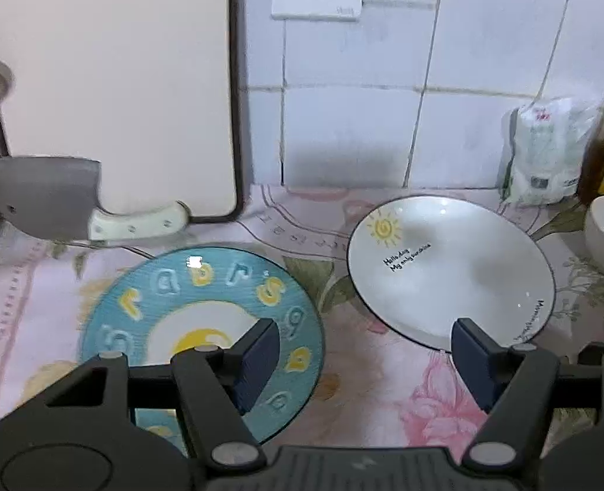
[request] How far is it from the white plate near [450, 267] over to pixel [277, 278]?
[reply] 0.172 metres
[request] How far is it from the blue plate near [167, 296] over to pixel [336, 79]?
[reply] 0.277 metres
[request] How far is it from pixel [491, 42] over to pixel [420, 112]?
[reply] 0.117 metres
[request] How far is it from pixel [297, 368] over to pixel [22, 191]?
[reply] 0.359 metres
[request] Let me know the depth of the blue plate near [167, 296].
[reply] 0.402 metres
